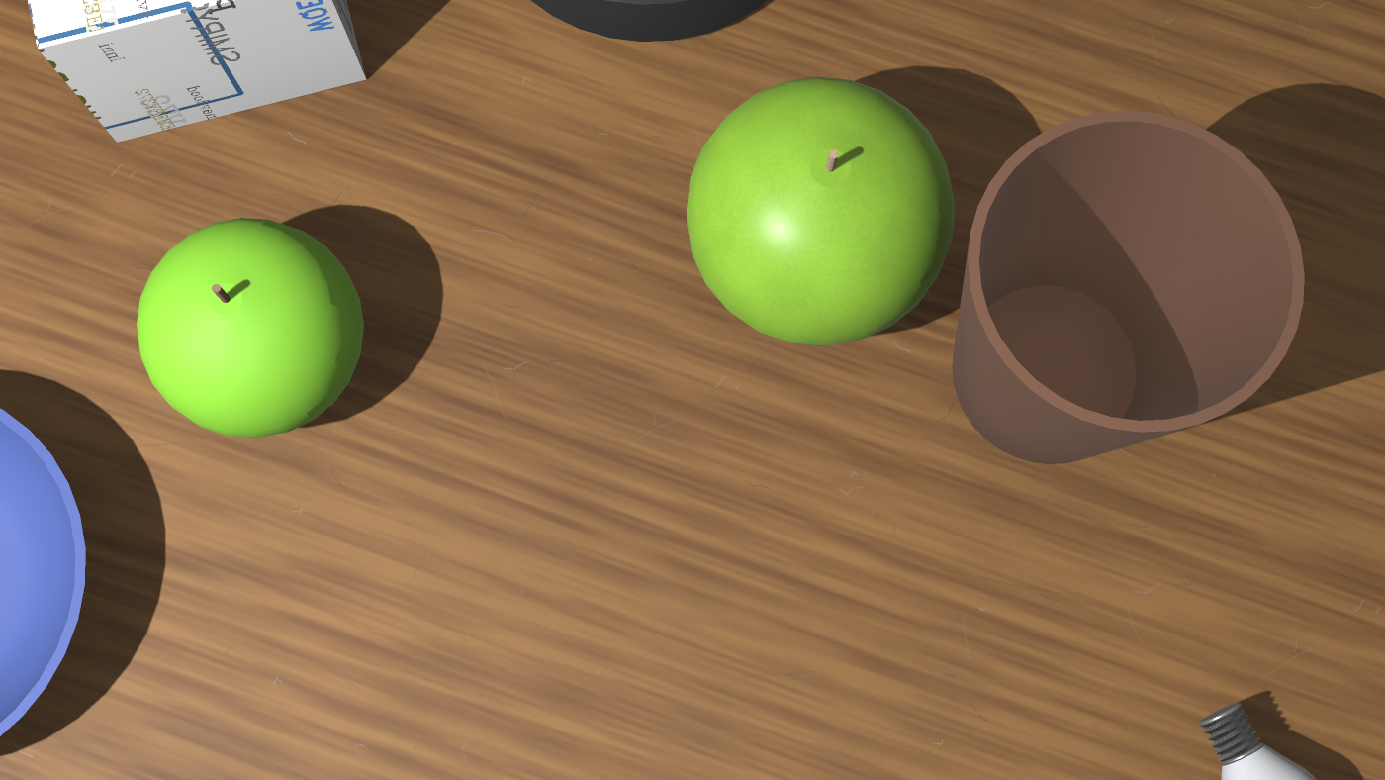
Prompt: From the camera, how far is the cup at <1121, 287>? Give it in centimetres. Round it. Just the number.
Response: 53

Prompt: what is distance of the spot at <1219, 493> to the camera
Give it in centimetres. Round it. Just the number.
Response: 53

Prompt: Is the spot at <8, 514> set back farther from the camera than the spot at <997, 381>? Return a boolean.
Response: True

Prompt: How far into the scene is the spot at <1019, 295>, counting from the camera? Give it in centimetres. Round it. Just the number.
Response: 54

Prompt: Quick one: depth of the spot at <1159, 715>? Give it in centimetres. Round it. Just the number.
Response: 51

